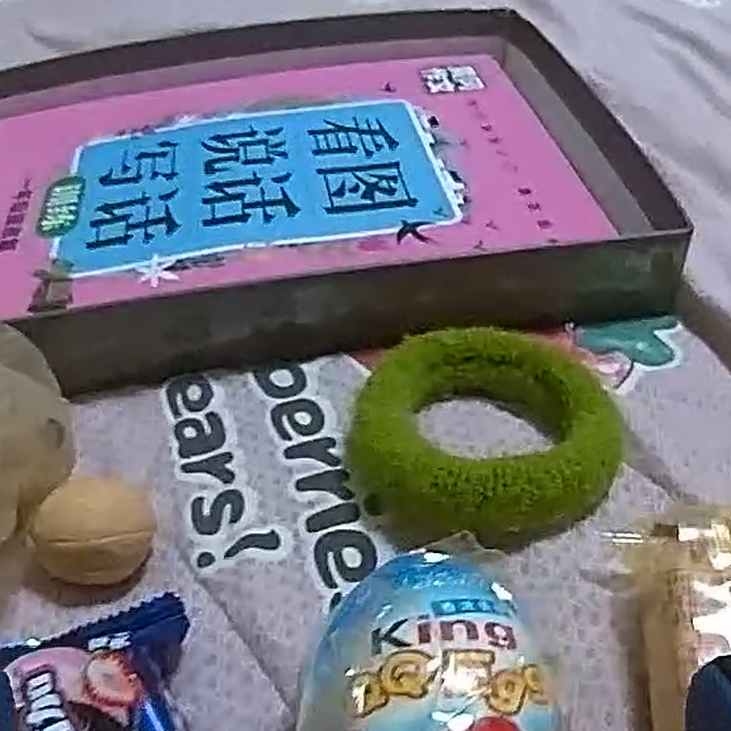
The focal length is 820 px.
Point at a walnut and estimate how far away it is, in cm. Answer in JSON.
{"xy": [95, 532], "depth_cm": 20.4}
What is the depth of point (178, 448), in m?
0.254
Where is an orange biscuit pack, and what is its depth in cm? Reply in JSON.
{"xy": [725, 586], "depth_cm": 16.7}
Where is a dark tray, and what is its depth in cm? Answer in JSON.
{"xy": [372, 315], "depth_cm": 27.3}
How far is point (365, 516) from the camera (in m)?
0.225
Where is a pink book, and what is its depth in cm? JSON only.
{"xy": [240, 196], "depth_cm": 34.0}
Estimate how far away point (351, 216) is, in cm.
32.9
